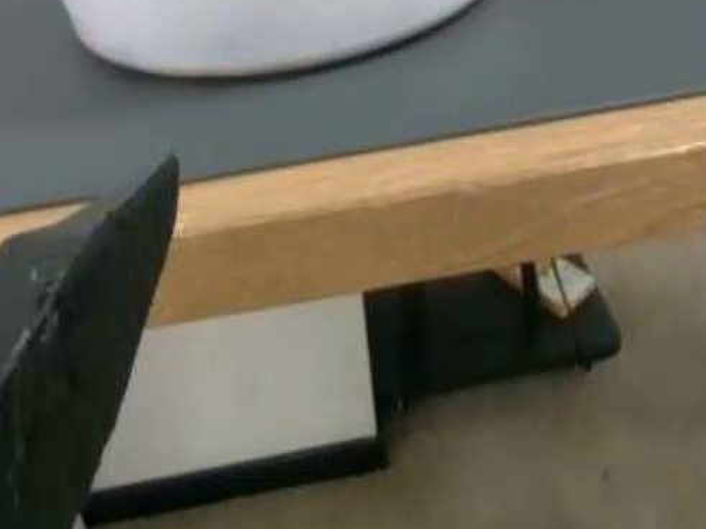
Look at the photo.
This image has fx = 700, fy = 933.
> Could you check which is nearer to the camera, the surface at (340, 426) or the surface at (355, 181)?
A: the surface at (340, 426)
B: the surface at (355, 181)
B
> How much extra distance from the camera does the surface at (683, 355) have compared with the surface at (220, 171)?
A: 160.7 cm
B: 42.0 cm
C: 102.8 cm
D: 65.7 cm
C
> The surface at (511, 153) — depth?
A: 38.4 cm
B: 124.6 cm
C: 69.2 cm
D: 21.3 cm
D
